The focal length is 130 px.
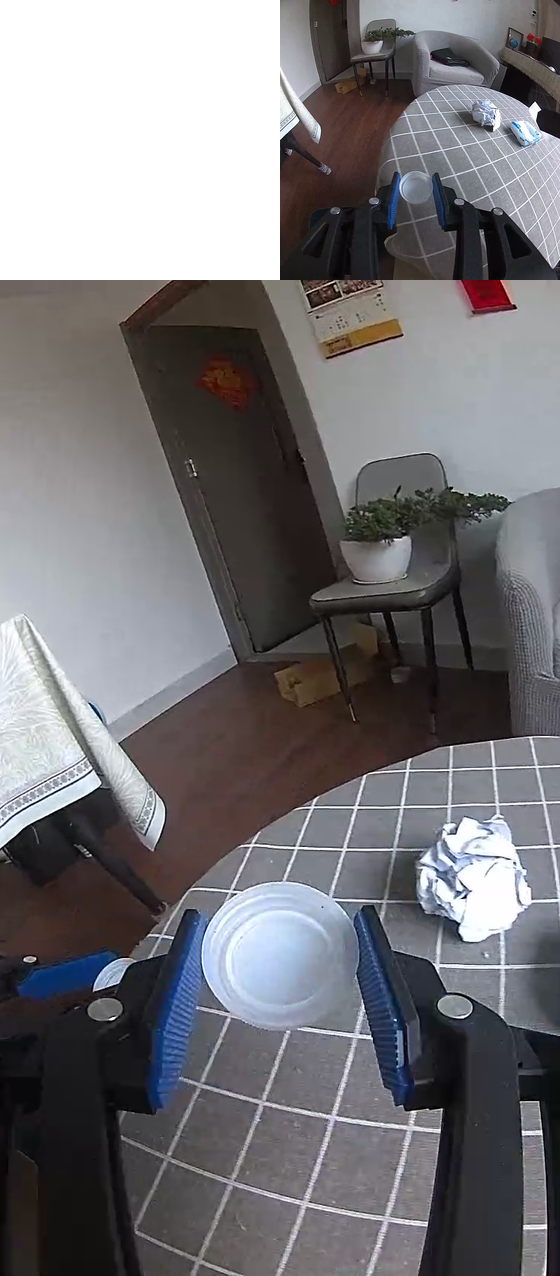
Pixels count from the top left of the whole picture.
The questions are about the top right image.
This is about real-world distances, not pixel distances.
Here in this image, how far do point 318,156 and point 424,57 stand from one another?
1.02 meters

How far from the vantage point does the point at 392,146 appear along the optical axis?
0.596ft

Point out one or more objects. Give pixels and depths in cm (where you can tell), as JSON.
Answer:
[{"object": "draped counter", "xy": [546, 75]}, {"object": "blue tissue pack", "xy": [526, 132], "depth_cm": 20.5}, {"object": "small clear round lid", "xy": [415, 190]}, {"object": "crumpled paper ball", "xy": [485, 114], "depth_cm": 20.5}, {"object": "grey armchair", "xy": [453, 74], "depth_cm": 91.0}, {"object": "potted plant", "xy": [373, 43], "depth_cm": 95.5}]

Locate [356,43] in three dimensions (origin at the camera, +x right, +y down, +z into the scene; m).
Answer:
(-1.230, -1.917, 1.863)

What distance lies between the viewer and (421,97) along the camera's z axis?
27.6 centimetres

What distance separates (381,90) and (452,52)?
889 mm

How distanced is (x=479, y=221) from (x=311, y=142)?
1.20 m

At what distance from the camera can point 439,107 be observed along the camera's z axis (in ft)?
0.84

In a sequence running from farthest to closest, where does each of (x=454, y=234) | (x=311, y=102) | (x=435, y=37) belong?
(x=311, y=102) → (x=435, y=37) → (x=454, y=234)

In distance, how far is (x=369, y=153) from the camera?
795 millimetres

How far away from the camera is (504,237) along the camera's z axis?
0.141ft

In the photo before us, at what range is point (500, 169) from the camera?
0.546ft

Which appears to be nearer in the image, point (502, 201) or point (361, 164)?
point (502, 201)

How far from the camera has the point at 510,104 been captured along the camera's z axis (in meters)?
0.31

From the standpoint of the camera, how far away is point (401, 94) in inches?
51.46

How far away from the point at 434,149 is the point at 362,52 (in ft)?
4.84

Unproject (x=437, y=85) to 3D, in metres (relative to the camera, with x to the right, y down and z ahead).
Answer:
(0.141, -0.429, 0.975)

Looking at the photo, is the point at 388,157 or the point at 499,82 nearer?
the point at 388,157
